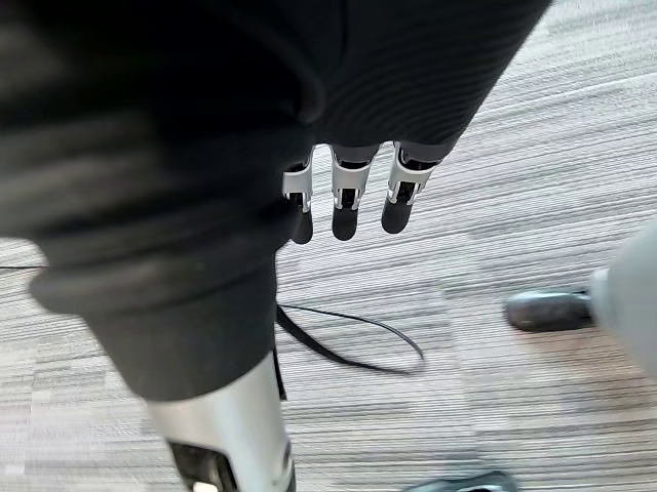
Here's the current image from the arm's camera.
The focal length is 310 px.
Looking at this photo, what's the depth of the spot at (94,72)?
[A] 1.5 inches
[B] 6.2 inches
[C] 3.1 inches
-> [A] 1.5 inches
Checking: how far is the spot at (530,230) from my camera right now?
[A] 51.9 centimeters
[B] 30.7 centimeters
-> [A] 51.9 centimeters
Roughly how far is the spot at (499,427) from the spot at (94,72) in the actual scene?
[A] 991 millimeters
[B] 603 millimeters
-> [B] 603 millimeters
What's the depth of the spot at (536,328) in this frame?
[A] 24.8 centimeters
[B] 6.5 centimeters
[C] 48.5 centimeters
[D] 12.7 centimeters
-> [C] 48.5 centimeters
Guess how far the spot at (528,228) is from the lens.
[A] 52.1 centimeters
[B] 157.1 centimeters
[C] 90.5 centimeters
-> [A] 52.1 centimeters
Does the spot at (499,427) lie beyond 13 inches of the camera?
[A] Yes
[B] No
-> [A] Yes
